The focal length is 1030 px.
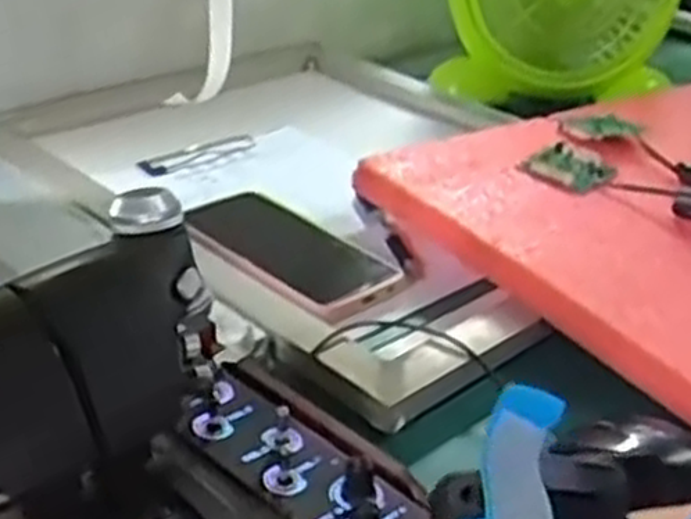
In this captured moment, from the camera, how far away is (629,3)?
1079 mm

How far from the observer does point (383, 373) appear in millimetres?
599

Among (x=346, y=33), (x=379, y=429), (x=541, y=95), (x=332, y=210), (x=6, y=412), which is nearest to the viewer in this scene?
(x=6, y=412)

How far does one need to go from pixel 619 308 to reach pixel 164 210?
303 mm

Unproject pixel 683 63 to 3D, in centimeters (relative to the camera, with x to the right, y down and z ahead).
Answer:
(40.7, -23.7, 123.1)

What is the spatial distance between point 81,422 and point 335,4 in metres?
0.91

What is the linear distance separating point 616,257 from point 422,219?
0.14 meters

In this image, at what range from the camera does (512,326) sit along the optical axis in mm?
662

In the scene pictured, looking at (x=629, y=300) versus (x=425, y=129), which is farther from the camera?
(x=425, y=129)

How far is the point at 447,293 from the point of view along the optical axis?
71.5 centimetres

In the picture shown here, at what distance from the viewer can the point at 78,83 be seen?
937mm

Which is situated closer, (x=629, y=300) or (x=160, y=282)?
(x=160, y=282)

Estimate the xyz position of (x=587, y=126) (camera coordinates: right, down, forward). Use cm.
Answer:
(20.0, -10.9, 84.5)

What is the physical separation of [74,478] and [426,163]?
1.438ft

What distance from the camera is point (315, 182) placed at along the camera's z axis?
0.87 metres

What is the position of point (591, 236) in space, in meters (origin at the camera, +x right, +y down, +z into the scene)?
(0.167, -0.016, 0.697)

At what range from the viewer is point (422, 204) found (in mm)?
726

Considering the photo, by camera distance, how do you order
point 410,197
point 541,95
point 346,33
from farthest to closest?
point 346,33, point 541,95, point 410,197

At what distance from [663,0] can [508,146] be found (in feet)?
1.10

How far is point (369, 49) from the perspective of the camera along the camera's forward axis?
1248 mm

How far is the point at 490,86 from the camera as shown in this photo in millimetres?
1061

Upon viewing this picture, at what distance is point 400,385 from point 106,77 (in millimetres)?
493

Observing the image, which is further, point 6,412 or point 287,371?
point 287,371
